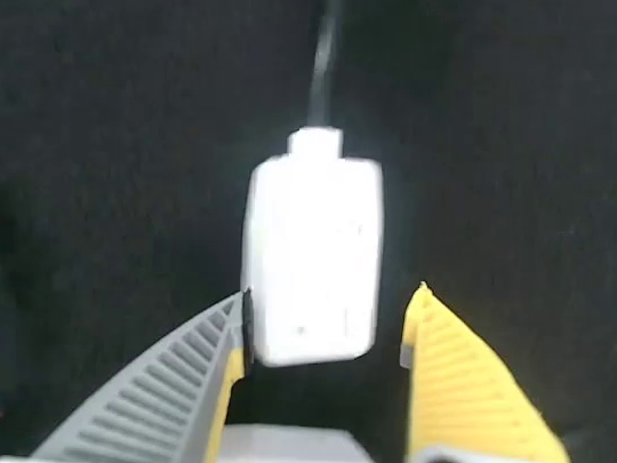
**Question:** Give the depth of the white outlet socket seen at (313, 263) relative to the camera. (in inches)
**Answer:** Roughly 4.5 inches.

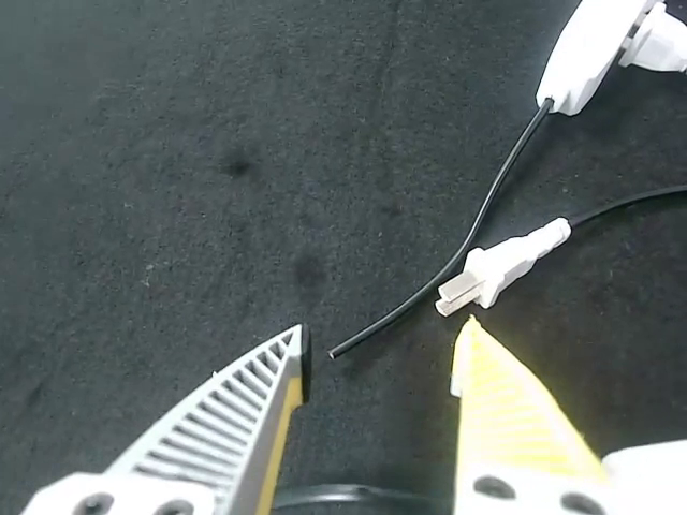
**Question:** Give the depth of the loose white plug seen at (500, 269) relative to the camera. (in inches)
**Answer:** Roughly 6.3 inches.

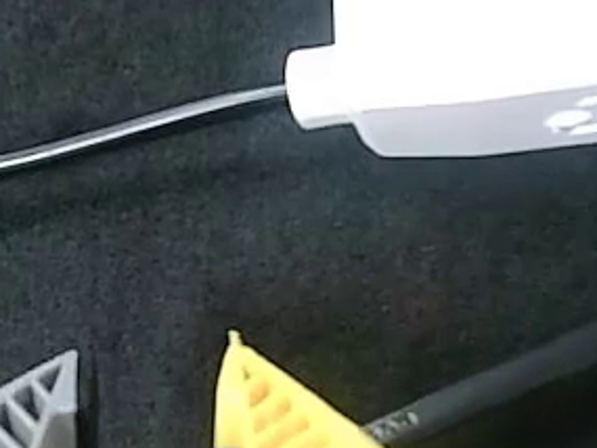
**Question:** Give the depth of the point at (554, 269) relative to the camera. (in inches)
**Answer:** Roughly 5.3 inches.

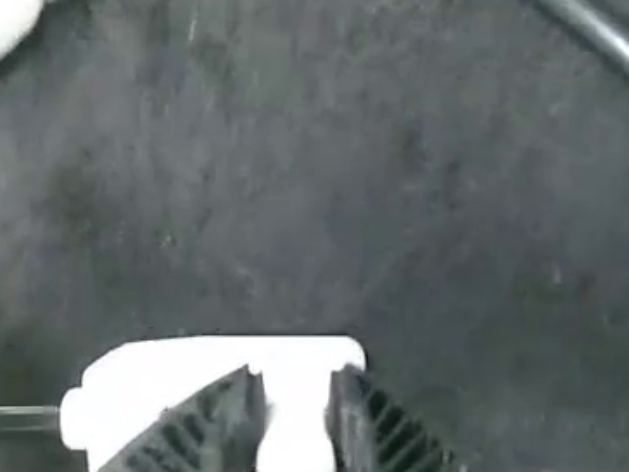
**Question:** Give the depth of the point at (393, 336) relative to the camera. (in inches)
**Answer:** Roughly 5.3 inches.

